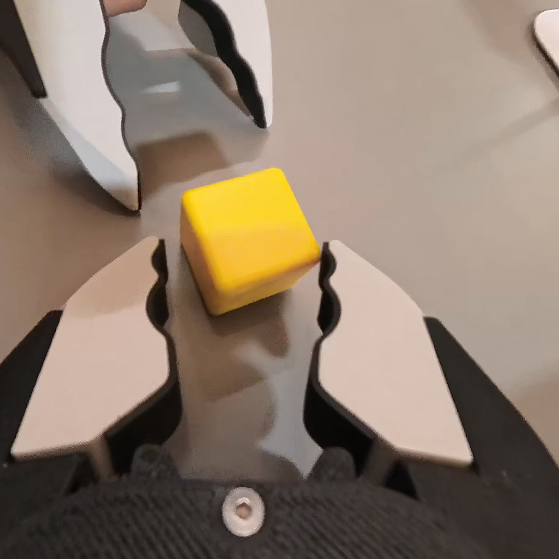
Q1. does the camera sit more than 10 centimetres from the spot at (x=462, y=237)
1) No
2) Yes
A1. 2)

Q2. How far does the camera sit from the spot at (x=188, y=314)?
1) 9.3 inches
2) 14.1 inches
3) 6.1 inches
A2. 3)

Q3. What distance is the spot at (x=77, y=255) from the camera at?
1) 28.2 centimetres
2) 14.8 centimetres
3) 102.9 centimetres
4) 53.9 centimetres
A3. 2)

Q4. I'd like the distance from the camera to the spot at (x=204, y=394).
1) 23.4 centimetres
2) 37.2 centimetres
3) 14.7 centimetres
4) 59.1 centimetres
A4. 3)

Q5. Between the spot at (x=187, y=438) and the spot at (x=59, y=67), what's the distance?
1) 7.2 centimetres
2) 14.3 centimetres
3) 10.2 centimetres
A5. 2)

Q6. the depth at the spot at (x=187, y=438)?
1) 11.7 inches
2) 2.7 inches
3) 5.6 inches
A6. 3)

